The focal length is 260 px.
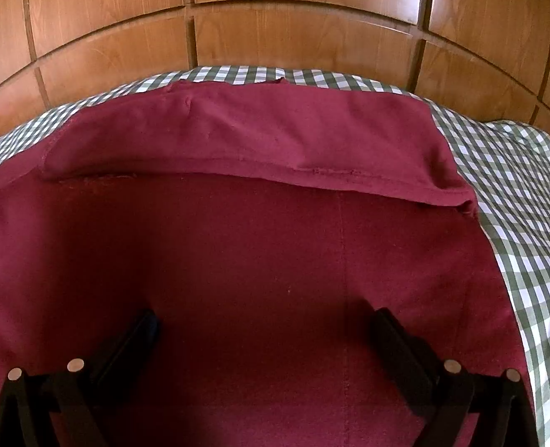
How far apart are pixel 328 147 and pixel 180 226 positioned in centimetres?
11.1

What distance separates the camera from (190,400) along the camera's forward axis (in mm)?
80

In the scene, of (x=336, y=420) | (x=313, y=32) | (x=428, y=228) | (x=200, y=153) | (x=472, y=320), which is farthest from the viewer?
(x=313, y=32)

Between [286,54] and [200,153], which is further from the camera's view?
[286,54]

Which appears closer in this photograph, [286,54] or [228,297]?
[228,297]

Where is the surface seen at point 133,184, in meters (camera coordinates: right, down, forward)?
(-0.096, -0.028, 0.155)

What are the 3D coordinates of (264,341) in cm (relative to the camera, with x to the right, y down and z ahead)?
(-0.4, 4.9, 9.9)

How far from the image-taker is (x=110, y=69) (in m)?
0.359

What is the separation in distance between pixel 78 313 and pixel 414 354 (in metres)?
0.153

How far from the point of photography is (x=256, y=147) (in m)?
0.169

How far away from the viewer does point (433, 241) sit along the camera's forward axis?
131 millimetres

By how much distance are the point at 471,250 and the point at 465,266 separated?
0.053 ft

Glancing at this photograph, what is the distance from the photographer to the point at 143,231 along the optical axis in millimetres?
131

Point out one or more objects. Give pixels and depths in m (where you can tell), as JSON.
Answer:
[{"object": "wooden panelled wall", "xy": [263, 24], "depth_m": 0.331}, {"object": "dark red garment", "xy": [247, 254], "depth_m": 0.125}, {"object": "flat band", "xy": [247, 137]}]

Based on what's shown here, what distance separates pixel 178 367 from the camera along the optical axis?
8.8 cm

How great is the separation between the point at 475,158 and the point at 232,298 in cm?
34.3

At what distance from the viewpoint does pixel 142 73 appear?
0.378 meters

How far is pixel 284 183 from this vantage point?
0.155 metres
